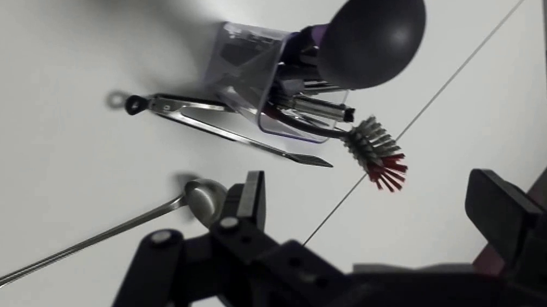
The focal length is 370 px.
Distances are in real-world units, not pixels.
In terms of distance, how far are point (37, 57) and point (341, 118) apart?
1.051 feet

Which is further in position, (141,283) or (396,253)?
(396,253)

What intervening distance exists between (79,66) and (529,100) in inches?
43.68

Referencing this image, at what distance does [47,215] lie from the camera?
46.1 centimetres

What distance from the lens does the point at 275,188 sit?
63.1 centimetres

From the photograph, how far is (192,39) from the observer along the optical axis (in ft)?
1.535

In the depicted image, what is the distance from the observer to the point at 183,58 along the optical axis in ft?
1.542

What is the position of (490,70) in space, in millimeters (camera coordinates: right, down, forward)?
(515, -198, 847)

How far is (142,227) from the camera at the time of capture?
0.530m

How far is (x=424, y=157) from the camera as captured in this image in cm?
83.5

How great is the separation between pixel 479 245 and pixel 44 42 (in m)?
1.273

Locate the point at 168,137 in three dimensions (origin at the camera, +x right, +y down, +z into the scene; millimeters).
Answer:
(-138, -21, 499)

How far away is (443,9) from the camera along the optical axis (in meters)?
0.684

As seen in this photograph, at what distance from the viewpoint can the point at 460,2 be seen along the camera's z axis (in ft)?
2.305

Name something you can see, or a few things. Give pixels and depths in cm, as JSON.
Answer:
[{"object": "bowl", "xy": [373, 31], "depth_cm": 23.4}, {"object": "red-tipped brush", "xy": [378, 156], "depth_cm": 37.9}, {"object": "holder", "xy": [245, 61], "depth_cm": 44.2}]

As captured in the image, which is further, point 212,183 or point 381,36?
point 212,183

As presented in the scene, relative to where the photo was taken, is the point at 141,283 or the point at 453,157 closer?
the point at 141,283

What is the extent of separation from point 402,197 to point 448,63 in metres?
0.315
